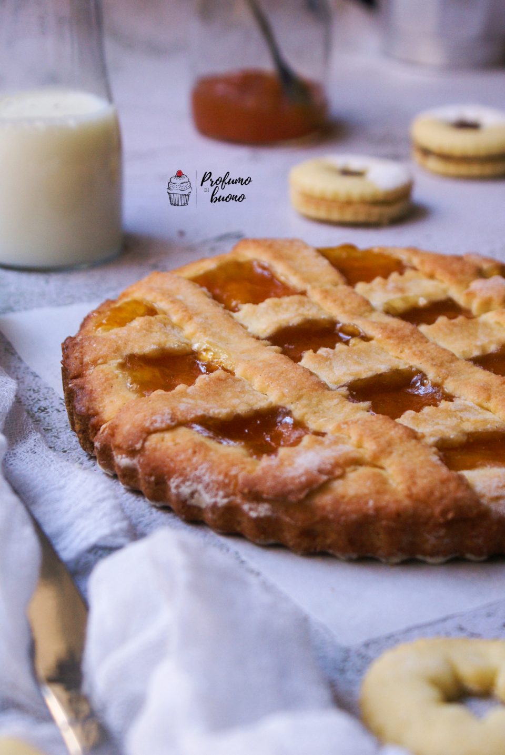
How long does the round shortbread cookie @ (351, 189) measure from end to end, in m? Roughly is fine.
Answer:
It's 0.06 m long.
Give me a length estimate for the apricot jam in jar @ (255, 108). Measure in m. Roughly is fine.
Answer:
I'd put the apricot jam in jar @ (255, 108) at 0.08 m.
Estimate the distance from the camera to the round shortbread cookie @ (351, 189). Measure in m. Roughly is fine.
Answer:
Approximately 0.68 m.
